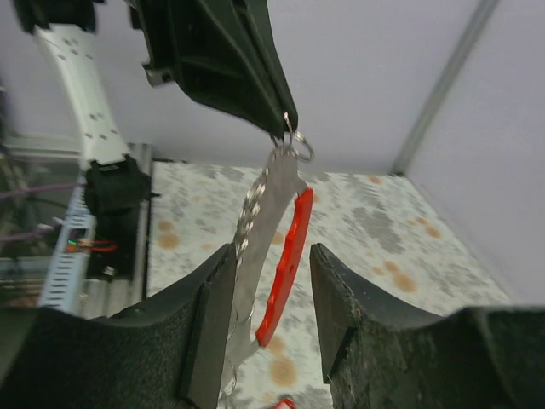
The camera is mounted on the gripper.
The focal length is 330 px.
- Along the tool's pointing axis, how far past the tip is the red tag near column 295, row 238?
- 2.7 centimeters.
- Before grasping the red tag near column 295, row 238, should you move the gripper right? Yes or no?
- Yes.
